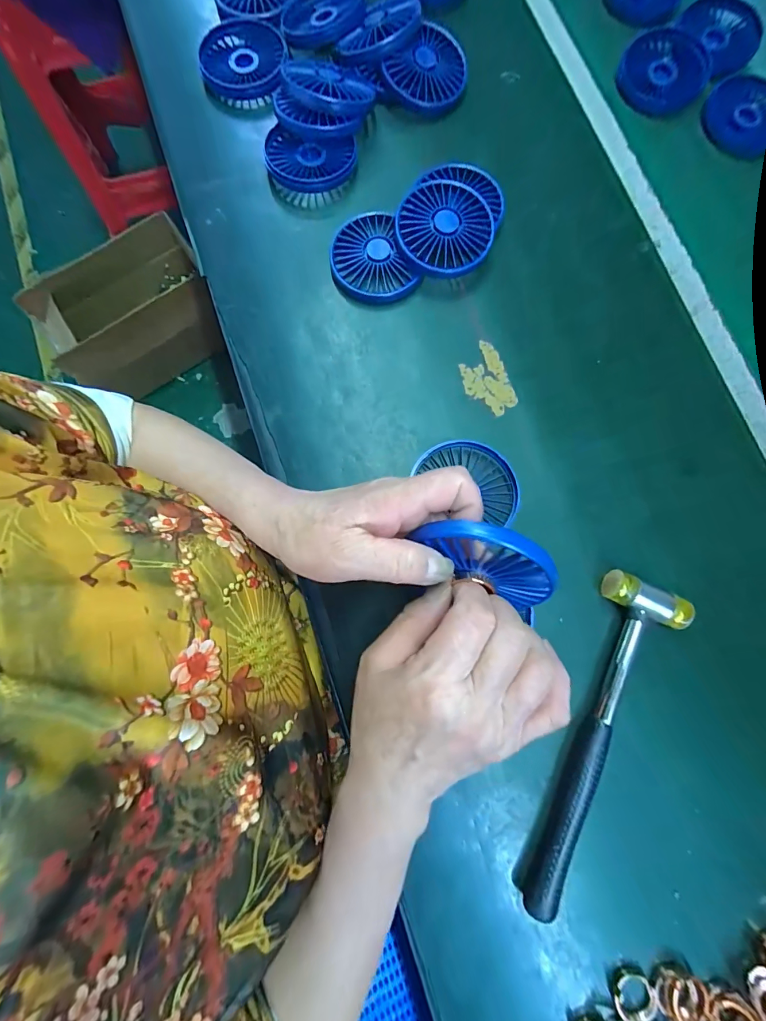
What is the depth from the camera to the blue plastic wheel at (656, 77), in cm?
42.4
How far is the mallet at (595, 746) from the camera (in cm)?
28.0
